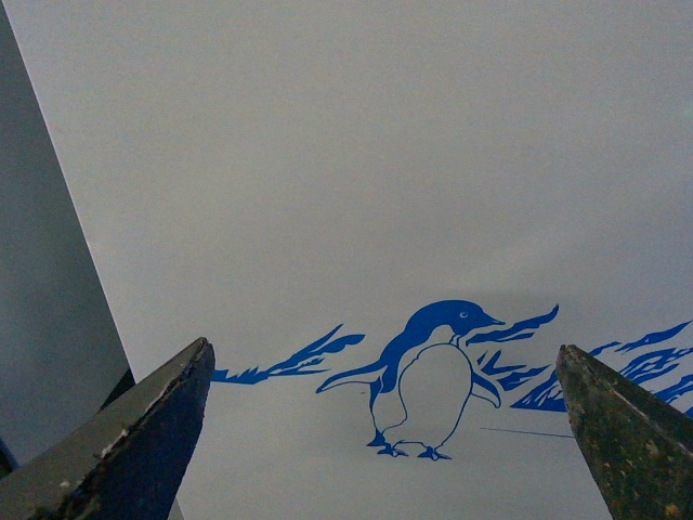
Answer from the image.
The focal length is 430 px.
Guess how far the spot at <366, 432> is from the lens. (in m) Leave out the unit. 0.280
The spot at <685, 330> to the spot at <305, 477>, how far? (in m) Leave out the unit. 0.253
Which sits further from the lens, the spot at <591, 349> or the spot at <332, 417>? spot at <332, 417>
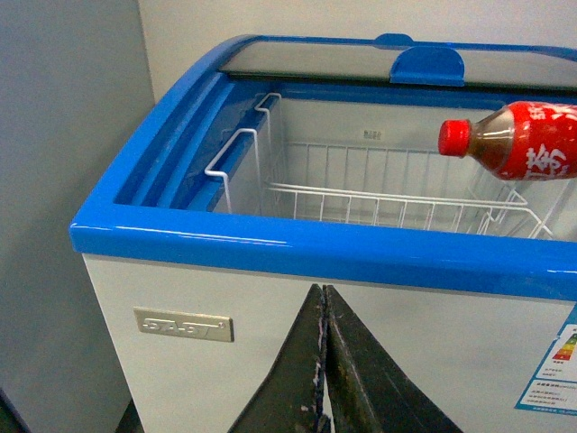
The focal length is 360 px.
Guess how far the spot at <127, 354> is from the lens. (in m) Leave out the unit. 0.289
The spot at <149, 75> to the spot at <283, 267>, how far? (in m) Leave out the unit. 0.736
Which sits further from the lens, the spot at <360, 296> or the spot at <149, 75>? spot at <149, 75>
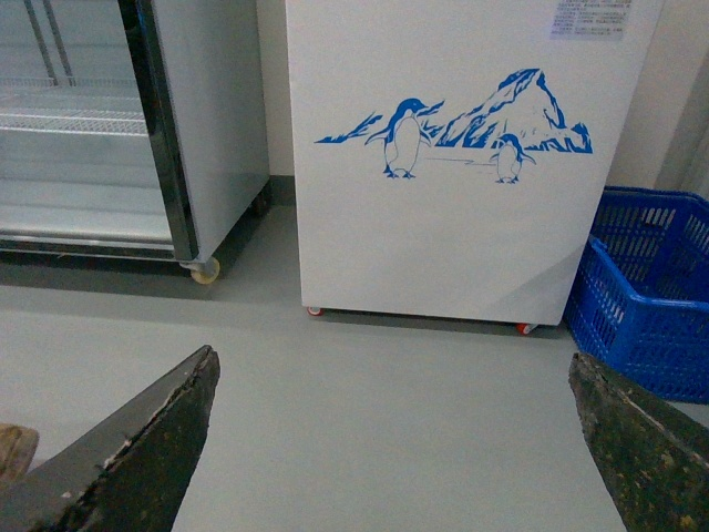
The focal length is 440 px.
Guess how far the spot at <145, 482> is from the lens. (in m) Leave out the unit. 0.072
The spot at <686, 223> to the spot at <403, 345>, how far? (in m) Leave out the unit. 0.647
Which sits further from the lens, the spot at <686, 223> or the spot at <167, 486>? spot at <686, 223>
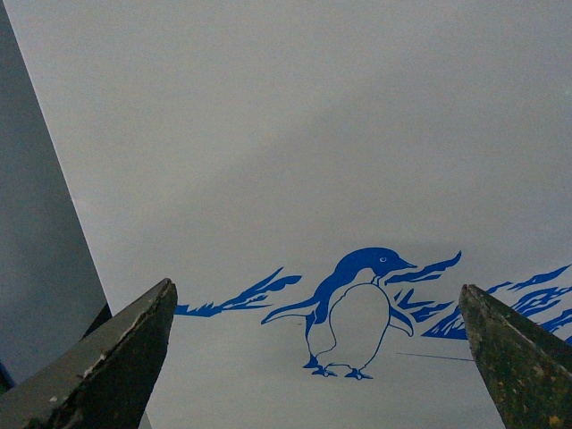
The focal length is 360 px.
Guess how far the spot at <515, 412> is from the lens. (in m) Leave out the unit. 0.080
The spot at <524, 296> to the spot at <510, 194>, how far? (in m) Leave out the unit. 0.076
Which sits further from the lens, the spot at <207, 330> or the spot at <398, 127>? spot at <207, 330>
